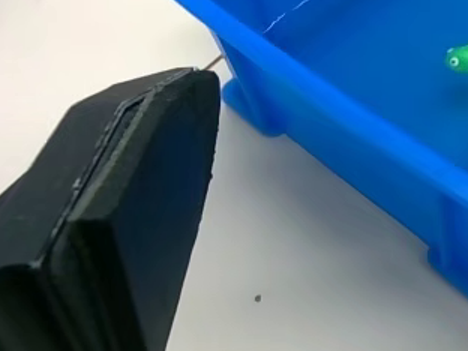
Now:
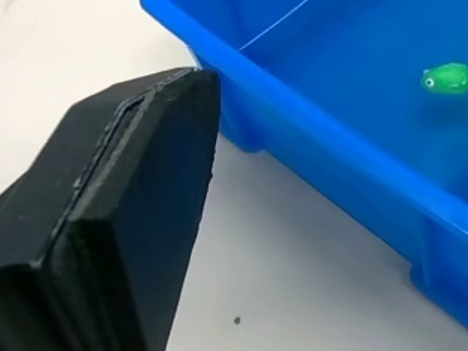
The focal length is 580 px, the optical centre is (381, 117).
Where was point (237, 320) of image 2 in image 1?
[258, 298]
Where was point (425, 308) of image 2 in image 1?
[441, 289]
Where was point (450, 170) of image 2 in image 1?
out of view
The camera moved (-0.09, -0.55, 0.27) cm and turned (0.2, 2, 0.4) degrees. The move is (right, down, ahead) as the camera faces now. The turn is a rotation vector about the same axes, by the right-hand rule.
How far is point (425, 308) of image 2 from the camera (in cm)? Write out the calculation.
Same point in image 1: (441, 289)
Lens distortion: small
Without the rotation = (441, 289) rotated by (-0.2, -2, -0.4) degrees = (422, 290)
Parallax in y = 290 - 308 = -18 px
Pixels from centre = 290 - 117 = 173 px
Depth = (focal length × move down - pixels from centre × move ahead) / parallax = (580 × (-0.55) - 173 × 0.27) / (-18) = (-319 - 46.71) / (-18) = -365.71 / (-18) = 20.3 cm
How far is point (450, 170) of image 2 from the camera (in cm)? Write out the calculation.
Same point in image 1: out of view, so can't triangulate
Depth ≈ 22.7 cm
